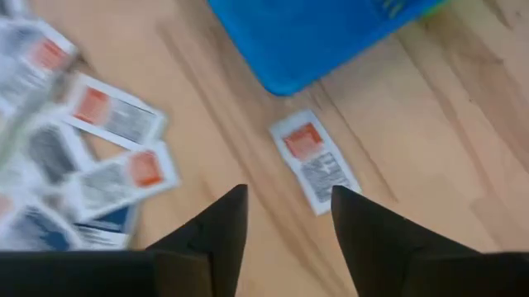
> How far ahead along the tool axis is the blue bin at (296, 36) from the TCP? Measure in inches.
approx. 3.6in
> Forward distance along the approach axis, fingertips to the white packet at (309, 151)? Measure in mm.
approx. 59mm
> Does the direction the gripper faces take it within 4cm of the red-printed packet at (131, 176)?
no
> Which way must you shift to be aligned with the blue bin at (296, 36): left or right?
right
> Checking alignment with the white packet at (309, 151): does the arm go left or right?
right
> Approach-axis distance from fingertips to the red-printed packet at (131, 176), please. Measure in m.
approx. 0.051m
